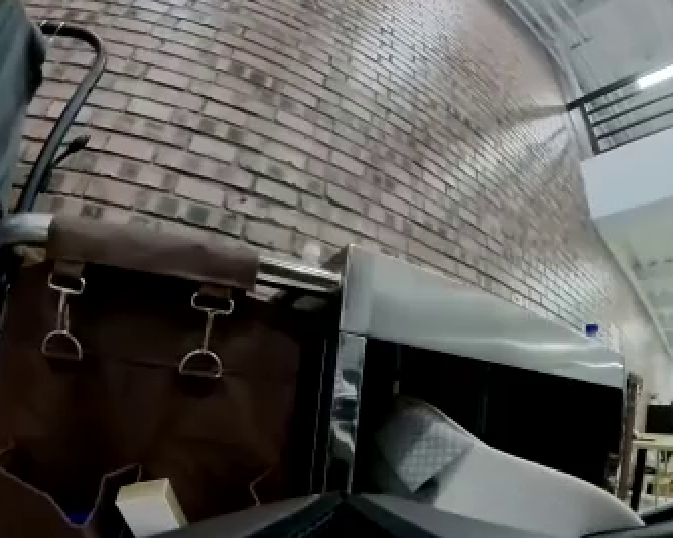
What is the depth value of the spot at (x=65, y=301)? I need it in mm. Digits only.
169
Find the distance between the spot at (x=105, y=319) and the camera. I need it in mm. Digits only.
186
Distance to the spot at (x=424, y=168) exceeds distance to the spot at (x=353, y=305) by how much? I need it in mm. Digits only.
850
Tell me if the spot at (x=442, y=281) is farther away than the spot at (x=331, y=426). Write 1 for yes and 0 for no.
1
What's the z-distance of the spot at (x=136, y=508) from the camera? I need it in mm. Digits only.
118
